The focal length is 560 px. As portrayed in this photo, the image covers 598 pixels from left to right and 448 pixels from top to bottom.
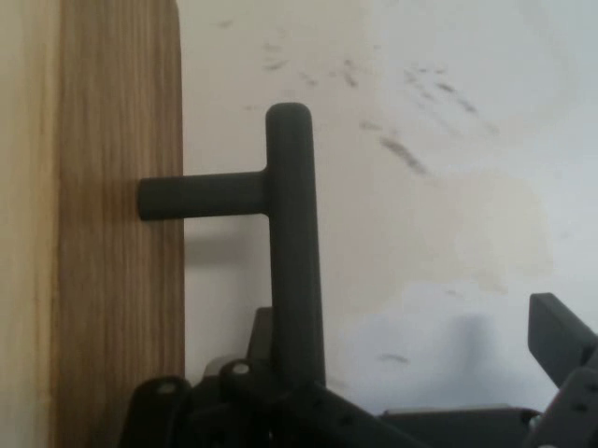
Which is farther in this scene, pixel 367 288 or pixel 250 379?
pixel 367 288

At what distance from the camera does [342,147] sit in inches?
9.72

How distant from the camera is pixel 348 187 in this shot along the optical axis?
0.244 m

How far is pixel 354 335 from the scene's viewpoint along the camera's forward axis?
23.4 centimetres

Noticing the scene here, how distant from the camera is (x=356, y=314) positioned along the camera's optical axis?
23.5 cm

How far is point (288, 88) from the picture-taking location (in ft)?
0.830

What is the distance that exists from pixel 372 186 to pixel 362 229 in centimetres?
1.9

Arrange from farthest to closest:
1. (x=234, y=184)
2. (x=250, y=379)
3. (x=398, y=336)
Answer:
(x=398, y=336) > (x=234, y=184) > (x=250, y=379)

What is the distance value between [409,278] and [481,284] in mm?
29

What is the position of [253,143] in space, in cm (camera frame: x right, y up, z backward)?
(-2.0, 3.6, -25.0)

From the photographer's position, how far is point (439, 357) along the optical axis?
230 mm

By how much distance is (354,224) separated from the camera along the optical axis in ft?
0.791

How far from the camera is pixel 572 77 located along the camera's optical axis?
0.245 m

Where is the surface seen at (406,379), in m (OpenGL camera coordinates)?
(0.043, -0.063, -0.229)

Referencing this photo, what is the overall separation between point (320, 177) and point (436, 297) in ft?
0.230

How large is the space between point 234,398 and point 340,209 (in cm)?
13.4

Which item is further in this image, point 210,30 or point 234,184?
point 210,30

